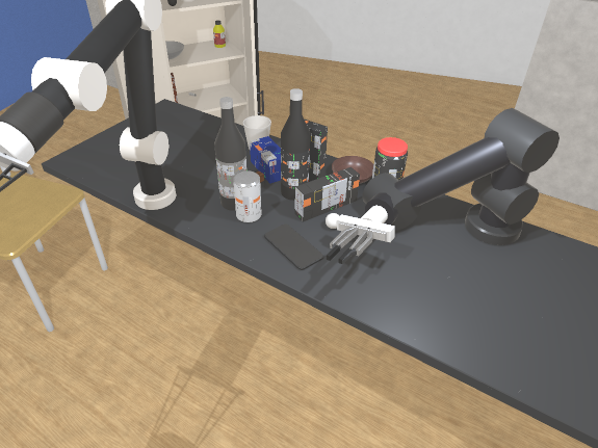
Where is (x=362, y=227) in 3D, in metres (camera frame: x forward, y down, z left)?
(1.098, 0.007, -0.144)

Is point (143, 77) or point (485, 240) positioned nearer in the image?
point (143, 77)

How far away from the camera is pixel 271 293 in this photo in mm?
2208

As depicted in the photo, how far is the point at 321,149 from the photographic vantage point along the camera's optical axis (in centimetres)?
127.5

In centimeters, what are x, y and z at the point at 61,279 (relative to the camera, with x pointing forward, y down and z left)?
(224.7, 26.1, 112.0)

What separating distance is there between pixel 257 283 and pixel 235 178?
3.760 ft

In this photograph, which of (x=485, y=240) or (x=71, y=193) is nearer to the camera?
(x=485, y=240)

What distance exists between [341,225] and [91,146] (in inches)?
35.03

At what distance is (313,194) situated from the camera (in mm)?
1206

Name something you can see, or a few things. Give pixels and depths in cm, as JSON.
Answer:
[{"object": "can", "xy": [248, 195], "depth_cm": 117.7}, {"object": "bowl", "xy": [355, 163], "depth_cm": 142.7}, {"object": "box", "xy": [266, 158], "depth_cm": 133.7}, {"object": "bottle", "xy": [229, 154], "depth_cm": 116.0}]

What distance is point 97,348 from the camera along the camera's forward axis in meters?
1.962

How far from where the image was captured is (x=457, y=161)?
1.098 meters

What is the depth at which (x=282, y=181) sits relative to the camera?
1296 mm

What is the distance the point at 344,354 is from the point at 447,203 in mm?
905

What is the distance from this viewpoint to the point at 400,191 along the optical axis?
1.162m

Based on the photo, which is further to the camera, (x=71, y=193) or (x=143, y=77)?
(x=71, y=193)

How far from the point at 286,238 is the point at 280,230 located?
1.36 inches

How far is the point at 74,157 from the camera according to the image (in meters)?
1.457
